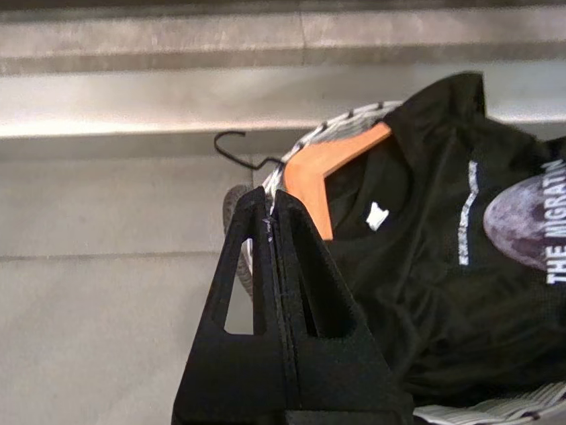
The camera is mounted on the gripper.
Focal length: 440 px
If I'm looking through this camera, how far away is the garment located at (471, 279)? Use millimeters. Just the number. 435
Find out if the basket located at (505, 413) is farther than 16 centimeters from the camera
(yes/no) Yes.
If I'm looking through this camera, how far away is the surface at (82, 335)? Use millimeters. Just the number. 698
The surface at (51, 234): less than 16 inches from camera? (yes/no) No.
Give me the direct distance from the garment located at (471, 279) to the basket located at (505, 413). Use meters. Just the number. 0.117
